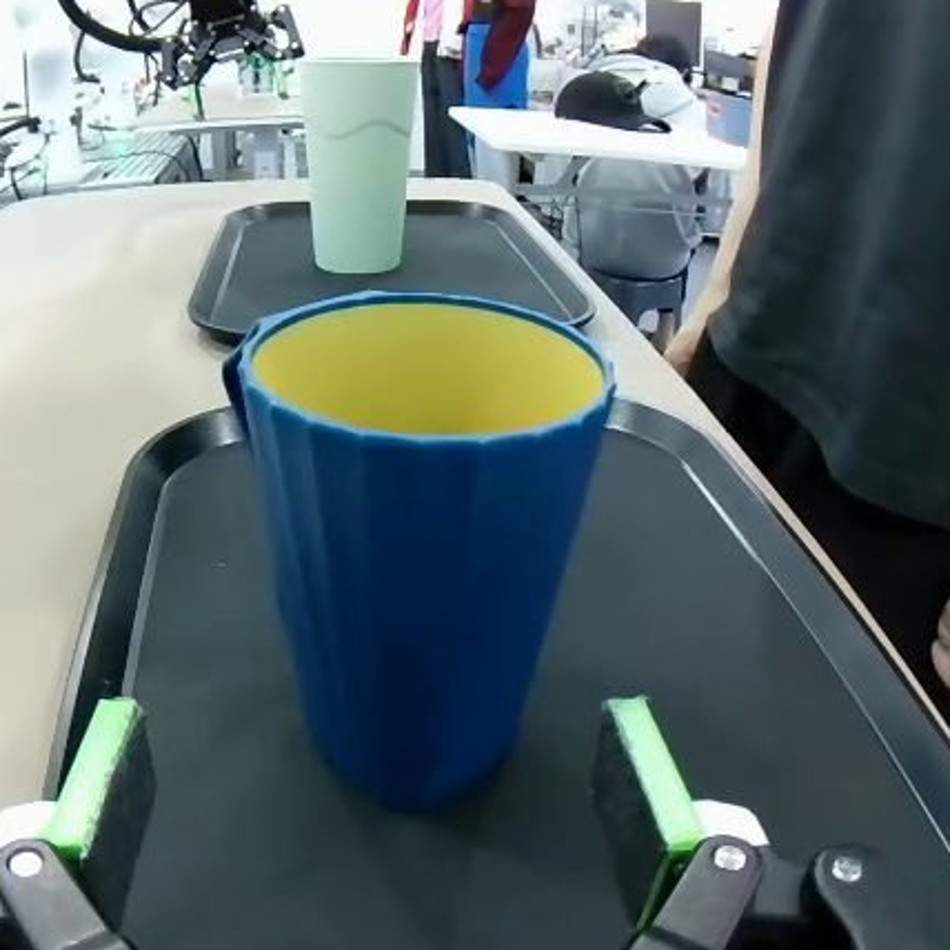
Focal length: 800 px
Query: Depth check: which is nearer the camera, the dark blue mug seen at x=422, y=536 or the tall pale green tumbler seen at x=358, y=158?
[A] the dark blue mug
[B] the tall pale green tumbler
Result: [A]
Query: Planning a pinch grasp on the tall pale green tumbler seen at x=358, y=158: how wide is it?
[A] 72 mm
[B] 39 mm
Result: [A]
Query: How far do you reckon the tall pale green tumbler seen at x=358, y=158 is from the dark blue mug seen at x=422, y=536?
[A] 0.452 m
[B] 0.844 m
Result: [A]
